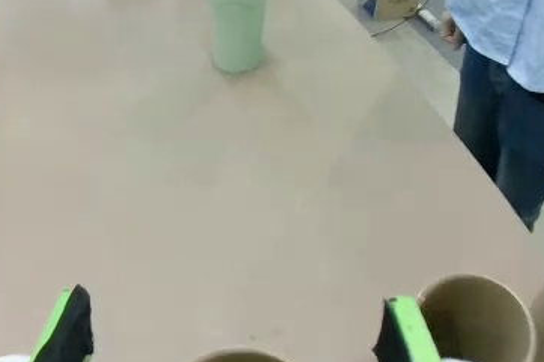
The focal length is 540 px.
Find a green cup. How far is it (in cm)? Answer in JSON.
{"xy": [244, 11], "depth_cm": 66.6}
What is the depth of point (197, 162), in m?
0.618
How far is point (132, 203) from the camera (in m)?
0.576
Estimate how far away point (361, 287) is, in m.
0.485
